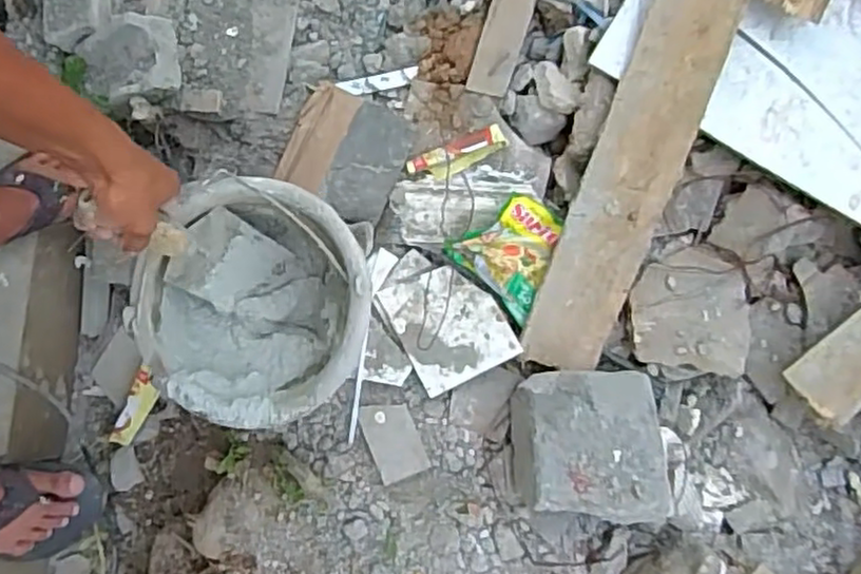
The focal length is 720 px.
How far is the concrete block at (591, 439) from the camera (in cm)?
80.9
